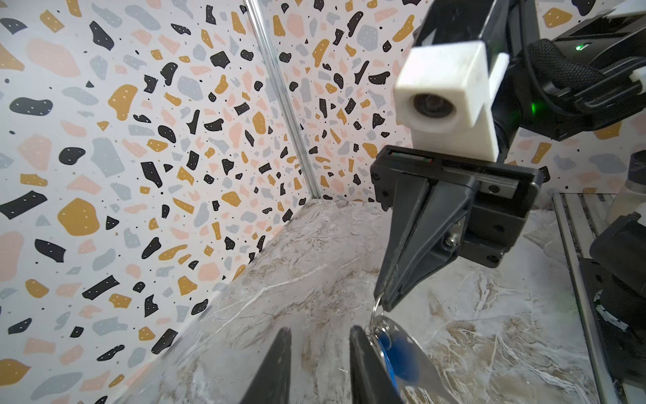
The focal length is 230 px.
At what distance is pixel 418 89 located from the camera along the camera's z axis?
9.7cm

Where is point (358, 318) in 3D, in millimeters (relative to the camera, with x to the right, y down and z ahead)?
(81, 200, 457)

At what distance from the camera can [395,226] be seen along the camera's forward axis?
147 mm

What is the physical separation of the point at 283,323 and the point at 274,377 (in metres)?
0.475

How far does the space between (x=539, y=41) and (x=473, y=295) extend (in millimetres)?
394

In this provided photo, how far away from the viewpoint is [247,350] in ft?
1.560

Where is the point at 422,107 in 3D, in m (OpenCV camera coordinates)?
(0.051, -0.048, 0.110)

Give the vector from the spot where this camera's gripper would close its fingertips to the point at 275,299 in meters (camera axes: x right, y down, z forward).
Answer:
(-0.107, 0.150, 0.471)

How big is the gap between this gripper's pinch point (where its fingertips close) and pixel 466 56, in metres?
0.122

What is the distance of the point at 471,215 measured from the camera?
0.512 ft

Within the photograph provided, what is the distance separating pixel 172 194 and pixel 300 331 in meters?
0.431

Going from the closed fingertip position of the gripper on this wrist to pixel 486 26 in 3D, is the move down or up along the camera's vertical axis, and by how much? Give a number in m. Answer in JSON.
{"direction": "up", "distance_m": 0.116}

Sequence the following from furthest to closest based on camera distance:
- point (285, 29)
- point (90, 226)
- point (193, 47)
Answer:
point (285, 29) > point (193, 47) > point (90, 226)

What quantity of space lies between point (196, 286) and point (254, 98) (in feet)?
1.821

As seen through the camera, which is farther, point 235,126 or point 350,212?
point 350,212

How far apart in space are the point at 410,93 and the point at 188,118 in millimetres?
630

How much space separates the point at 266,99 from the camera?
2.490 ft

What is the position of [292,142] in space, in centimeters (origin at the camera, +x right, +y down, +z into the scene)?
(-10.1, -25.1, 86.7)

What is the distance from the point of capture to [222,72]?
25.12 inches

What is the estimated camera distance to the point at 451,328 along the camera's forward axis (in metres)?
0.392

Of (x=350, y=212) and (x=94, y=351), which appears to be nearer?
(x=94, y=351)

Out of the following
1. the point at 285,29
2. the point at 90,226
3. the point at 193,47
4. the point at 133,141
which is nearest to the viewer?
the point at 90,226

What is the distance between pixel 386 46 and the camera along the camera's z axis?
57.7cm

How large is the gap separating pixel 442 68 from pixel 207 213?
64.9 centimetres

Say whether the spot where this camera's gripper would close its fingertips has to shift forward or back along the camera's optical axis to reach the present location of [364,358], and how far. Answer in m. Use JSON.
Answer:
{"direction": "back", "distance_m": 0.020}

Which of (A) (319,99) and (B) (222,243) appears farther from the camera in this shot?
(A) (319,99)

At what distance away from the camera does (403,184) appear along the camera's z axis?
0.155m
